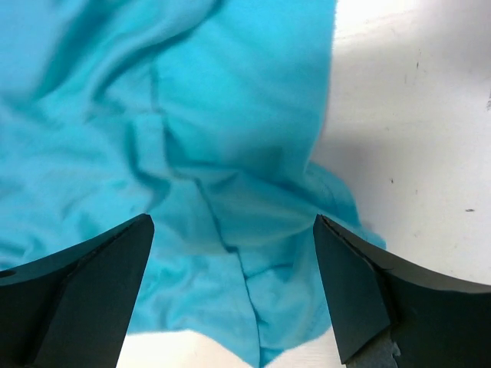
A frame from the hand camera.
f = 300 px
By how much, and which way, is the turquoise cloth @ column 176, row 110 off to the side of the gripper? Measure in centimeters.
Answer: left: 3.7 centimeters
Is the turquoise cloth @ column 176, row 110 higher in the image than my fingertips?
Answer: yes
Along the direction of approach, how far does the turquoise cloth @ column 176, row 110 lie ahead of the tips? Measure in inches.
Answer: approximately 2.8 inches
